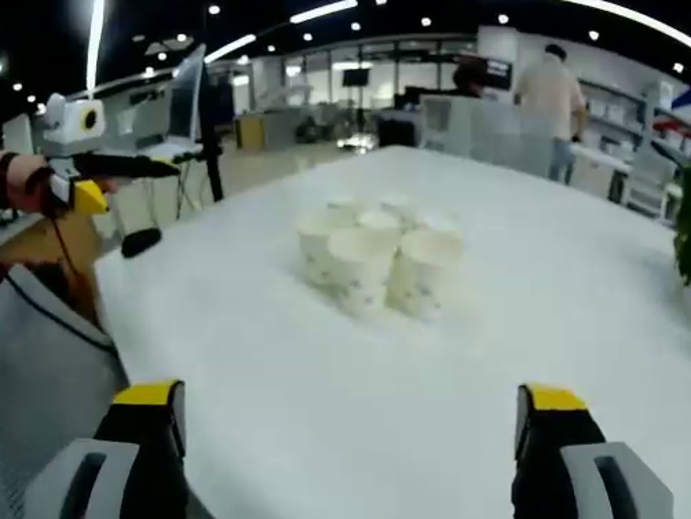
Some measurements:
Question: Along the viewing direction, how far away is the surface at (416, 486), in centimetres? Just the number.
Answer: 16.2

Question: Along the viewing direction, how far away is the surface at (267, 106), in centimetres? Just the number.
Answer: 498.7

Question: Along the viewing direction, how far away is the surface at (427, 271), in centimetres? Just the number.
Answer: 28.2

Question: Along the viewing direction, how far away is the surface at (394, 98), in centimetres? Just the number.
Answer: 447.3

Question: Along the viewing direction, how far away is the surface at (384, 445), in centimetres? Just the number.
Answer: 19.5

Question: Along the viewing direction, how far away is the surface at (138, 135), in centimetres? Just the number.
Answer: 432.0

